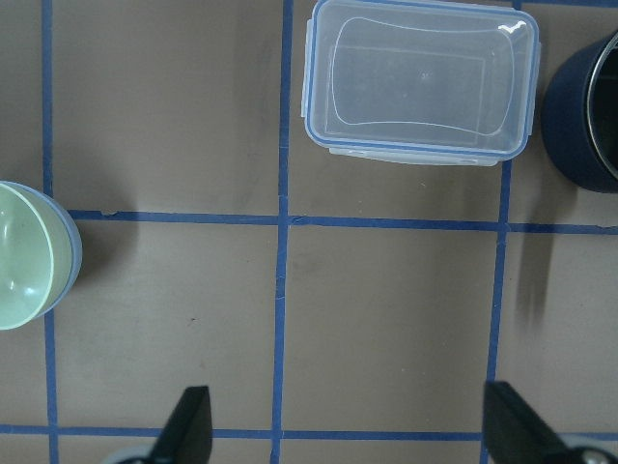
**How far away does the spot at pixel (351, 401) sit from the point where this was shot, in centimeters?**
I'd estimate 49.8 cm.

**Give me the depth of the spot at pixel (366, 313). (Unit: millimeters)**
It's roughly 489 mm from the lens.

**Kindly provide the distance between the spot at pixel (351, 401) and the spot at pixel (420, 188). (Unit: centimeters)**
Roughly 24.6 cm.

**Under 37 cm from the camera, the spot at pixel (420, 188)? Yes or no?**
No

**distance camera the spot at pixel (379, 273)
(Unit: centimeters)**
Roughly 48.6 cm from the viewpoint.

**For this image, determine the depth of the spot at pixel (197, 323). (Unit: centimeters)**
Depth: 48.6 cm.

